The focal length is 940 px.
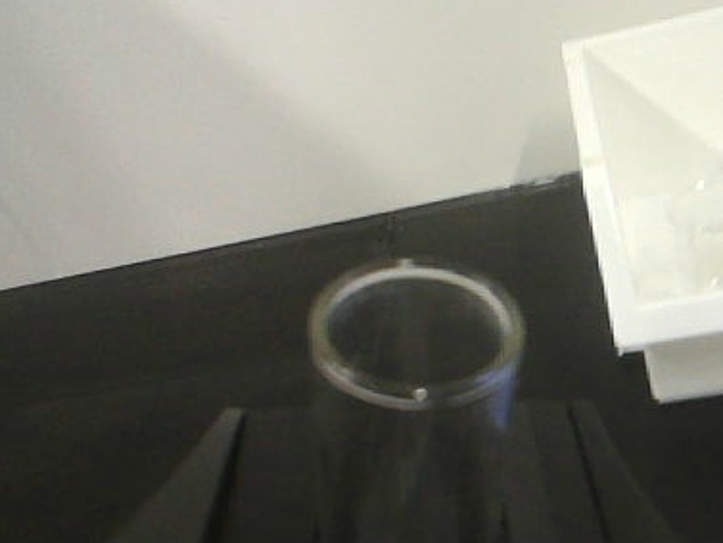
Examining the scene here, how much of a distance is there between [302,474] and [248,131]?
60.4cm

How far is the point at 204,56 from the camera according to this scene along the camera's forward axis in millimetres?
658

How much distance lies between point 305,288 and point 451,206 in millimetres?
125

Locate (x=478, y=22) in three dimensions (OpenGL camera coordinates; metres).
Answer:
(0.078, 0.167, -0.621)

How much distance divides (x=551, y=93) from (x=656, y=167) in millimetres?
113

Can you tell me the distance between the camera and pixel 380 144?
67.5cm

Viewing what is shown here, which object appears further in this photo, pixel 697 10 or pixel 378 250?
pixel 378 250

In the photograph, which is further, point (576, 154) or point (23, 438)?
point (576, 154)

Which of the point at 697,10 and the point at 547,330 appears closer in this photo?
the point at 547,330

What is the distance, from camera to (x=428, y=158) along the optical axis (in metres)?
0.675

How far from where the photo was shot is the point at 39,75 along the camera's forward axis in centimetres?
68.2

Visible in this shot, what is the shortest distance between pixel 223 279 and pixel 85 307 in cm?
11.3

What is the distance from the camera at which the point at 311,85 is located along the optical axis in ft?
2.161

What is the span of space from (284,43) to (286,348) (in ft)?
0.694

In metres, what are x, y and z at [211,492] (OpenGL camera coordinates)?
(-0.014, -0.021, -0.093)

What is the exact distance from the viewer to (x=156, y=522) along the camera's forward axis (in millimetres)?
89

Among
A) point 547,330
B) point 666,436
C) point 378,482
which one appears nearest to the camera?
point 378,482

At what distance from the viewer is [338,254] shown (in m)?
0.679

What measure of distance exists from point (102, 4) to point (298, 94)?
0.145 meters

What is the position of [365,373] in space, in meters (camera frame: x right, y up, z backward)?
(0.000, -0.009, -0.088)

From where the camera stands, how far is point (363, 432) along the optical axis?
0.086m

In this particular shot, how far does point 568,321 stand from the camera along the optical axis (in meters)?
0.521

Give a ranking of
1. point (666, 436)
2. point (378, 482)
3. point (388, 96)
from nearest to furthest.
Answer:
point (378, 482) → point (666, 436) → point (388, 96)
